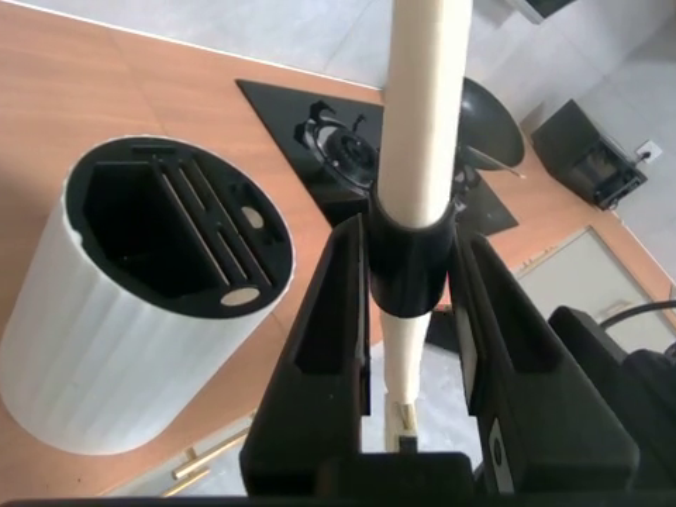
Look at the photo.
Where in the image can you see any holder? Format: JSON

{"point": [137, 409]}

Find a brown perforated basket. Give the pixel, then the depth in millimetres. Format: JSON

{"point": null, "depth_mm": null}

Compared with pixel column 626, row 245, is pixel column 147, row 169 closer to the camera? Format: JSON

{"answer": true}

